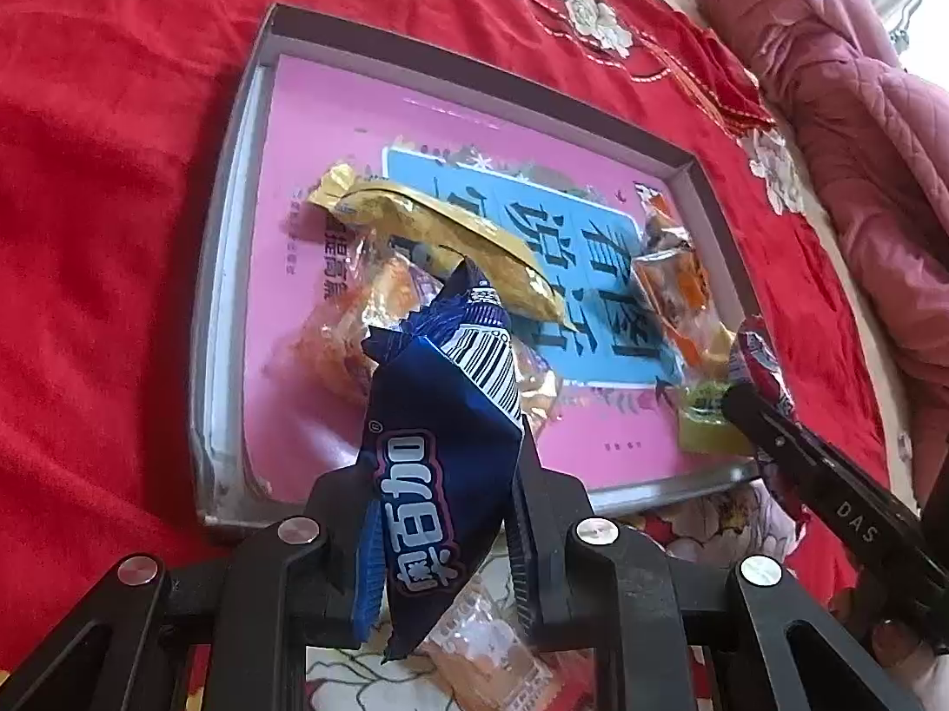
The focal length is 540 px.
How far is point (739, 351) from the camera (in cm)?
23.0
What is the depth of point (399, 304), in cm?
17.0
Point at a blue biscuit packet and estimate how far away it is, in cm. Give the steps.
Position in the image: (443, 425)
Endpoints: (359, 456), (516, 463)
Apparent span = sqrt((516 - 359)^2 + (463 - 456)^2) = 157 px
Real span ≈ 3.0 cm
Depth = focal length * real span / apparent span = 540 * 3.0 / 157 = 10.3 cm
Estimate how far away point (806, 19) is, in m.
0.593
